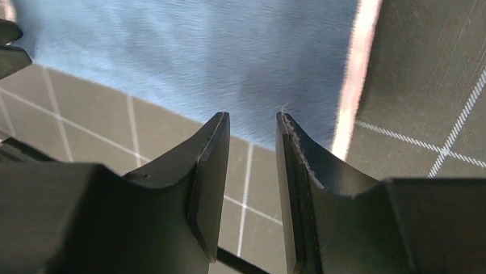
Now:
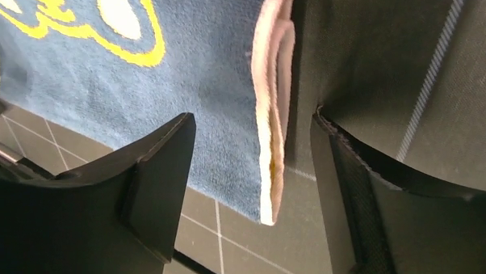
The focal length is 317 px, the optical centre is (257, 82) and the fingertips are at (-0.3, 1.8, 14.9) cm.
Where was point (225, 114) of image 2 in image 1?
[308, 42]
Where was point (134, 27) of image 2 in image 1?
out of view
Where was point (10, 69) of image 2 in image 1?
[30, 20]
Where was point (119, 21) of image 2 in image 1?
out of view
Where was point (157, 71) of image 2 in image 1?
out of view
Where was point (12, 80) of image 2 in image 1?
[32, 33]
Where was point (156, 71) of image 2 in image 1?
out of view
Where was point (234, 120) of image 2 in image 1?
[318, 49]
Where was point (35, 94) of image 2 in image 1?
[58, 45]
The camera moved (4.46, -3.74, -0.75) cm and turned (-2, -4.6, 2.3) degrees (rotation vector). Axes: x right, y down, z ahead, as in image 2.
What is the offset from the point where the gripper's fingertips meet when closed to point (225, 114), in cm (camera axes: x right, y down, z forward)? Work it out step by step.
In image 1: (308, 42)
Lens distortion: small
Without the rotation = (308, 42) rotated by (2, 4.6, -2.3) degrees = (333, 27)
Disparity in x = 333 - 225 = 108 px
Pixels from centre = 333 - 257 = 76 px
Depth = (focal length * move right - pixels from centre * move ahead) / disparity = (317 * 4.46 - 76 * (-0.75)) / 108 = (1413.82 - (-57)) / 108 = 1470.82 / 108 = 13.6 cm
Right of the camera = (x - centre x) * depth / focal length = (225 - 257) * 13.6 / 317 = -1.4 cm
Down from the camera = (y - centre y) * depth / focal length = (114 - 82) * 13.6 / 317 = 1.4 cm
Offset = (right, down, depth) - fingertips = (-1.4, 1.4, 13.6) - (-0.3, 1.8, 14.9) = (-1.1, -0.4, -1.3) cm
Is that point where the fingertips would close? maybe
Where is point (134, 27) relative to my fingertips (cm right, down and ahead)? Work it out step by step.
In image 1: out of view, so can't triangulate
Depth by eye ~ 14.4 cm
Right of the camera = (x - centre x) * depth / focal length = (134 - 257) * 14.4 / 317 = -5.6 cm
Down from the camera = (y - centre y) * depth / focal length = (27 - 82) * 14.4 / 317 = -2.5 cm
Offset = (right, down, depth) - fingertips = (-5.6, -2.5, 14.4) - (-0.3, 1.8, 14.9) = (-5.3, -4.3, -0.5) cm
Is that point where the fingertips would close? no
